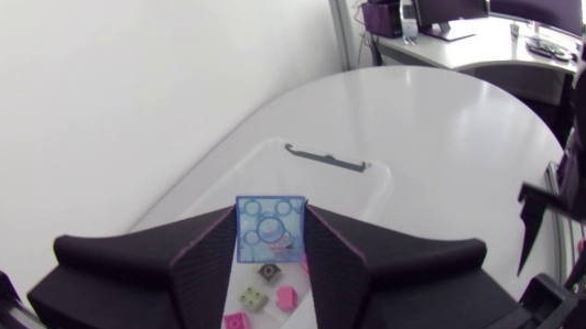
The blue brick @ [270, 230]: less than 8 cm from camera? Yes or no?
No.
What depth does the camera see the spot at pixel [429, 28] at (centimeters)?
119.5 cm.
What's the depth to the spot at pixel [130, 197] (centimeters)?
51.8 cm.
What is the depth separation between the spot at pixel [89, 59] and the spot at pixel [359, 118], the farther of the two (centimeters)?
30.1 cm.
